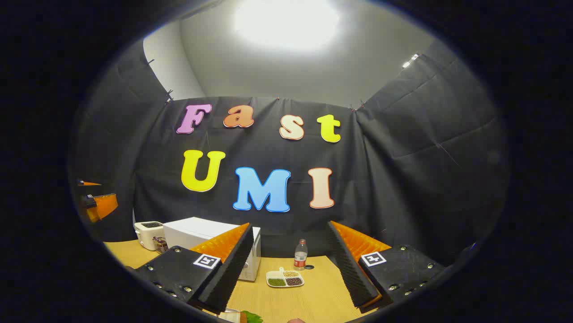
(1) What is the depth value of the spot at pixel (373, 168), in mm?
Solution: About 849 mm.
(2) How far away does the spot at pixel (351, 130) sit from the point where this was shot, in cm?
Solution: It's about 106.1 cm away.
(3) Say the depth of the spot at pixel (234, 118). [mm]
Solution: The depth is 983 mm.
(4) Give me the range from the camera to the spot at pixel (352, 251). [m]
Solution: That's 0.084 m.
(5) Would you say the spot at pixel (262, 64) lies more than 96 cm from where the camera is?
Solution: yes
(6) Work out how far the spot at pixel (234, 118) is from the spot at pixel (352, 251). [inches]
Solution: I'd say 43.8 in.
